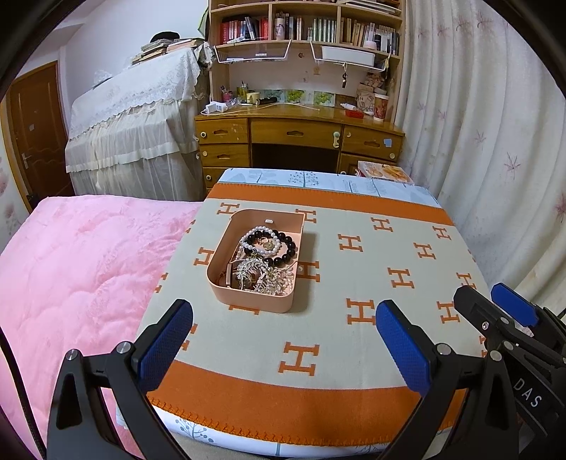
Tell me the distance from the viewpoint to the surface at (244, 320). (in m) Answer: 0.292
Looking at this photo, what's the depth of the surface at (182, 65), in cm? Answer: 90.2
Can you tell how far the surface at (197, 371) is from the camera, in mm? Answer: 231
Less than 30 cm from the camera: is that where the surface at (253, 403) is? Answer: Yes.
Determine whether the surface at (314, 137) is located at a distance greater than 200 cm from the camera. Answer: No.
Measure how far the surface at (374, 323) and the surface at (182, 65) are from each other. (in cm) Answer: 153.2
